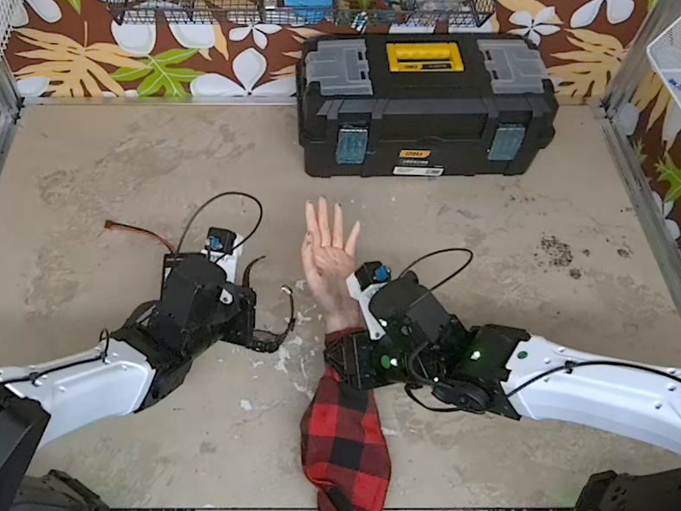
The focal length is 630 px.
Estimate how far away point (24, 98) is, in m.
1.267
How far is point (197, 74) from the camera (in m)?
1.238
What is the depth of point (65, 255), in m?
1.019
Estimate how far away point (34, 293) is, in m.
0.980
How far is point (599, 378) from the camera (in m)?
0.535
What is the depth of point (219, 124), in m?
1.203
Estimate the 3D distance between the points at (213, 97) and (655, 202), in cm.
85.0
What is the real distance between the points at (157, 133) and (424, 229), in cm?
51.8
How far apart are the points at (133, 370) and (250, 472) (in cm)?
30.4
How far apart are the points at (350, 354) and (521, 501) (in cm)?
30.1
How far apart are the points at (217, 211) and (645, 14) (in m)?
0.831
